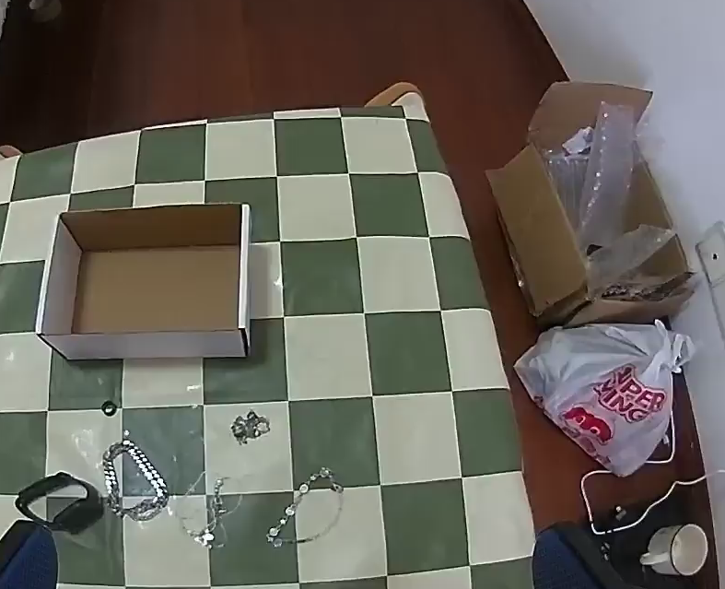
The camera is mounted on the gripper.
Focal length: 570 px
How far off is the surface at <662, 416> from the surface at <647, 195>?
Answer:
42.3 centimetres.
Camera distance of the surface at <438, 235>?
Answer:
58.8 centimetres.
Depth comparison between the surface at <240, 159> and the surface at <695, 572>: which is farther?
Answer:
The surface at <695, 572>.
How far does the surface at <18, 563> lie from the point of view of this shot?
Answer:
8.0 centimetres.
